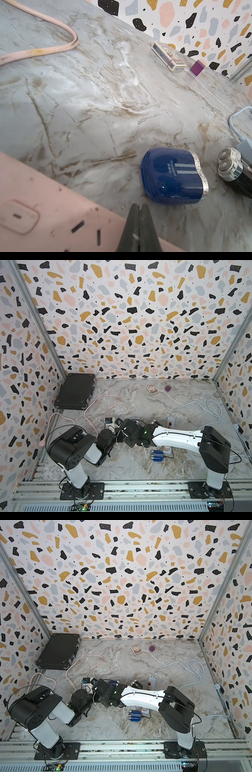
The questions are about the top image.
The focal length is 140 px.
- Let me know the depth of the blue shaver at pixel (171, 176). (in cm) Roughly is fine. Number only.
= 13
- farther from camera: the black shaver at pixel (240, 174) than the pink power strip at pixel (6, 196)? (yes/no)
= Yes
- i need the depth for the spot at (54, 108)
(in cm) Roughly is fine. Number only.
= 15
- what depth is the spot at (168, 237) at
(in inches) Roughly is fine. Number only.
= 5
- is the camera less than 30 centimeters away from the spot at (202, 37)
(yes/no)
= No
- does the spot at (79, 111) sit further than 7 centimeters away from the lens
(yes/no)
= Yes
